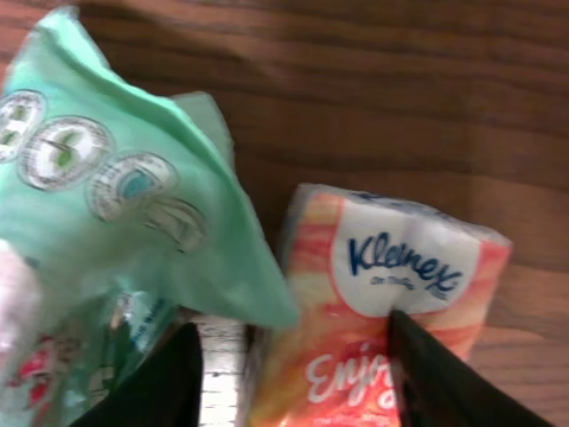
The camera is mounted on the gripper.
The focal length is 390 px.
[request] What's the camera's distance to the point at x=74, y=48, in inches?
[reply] It's 3.0 inches away.
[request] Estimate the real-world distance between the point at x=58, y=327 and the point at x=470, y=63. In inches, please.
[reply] About 4.6 inches.
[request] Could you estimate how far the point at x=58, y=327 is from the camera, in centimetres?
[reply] Roughly 6.8 centimetres from the viewpoint.
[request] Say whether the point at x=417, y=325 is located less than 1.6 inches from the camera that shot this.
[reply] No
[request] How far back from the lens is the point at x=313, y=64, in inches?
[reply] Close to 4.0 inches.
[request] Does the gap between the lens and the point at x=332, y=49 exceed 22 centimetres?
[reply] No
